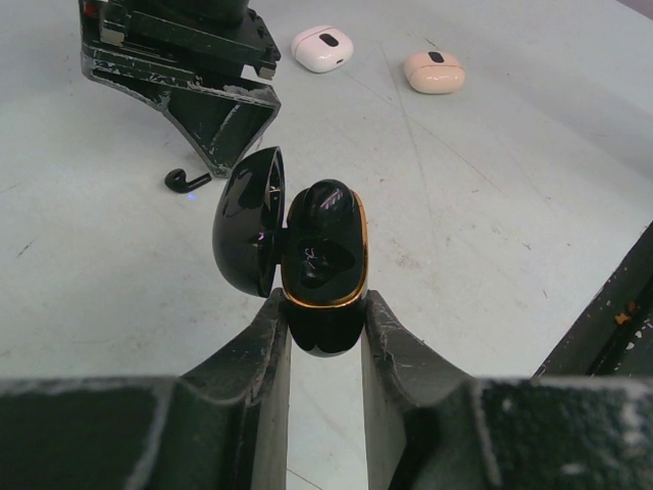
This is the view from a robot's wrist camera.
1. What is the distance between the camera and the black charging case at (323,255)? Answer in a sentence.
It's roughly 116mm from the lens.
2. What is the distance between the camera and the spot at (291,428)? Answer in a sentence.
It's roughly 231mm from the lens.
3. What is the distance between the camera and the spot at (218,303)? Answer in a sentence.
It's roughly 264mm from the lens.
4. What is the distance between the camera and the spot at (318,175)? Answer in a sentence.
It's roughly 331mm from the lens.
5. What is the distance between the camera and the spot at (621,326)? Answer in a sentence.
It's roughly 304mm from the lens.
6. What is the distance between the camera and the spot at (648,221)? Answer in a sentence.
It's roughly 353mm from the lens.
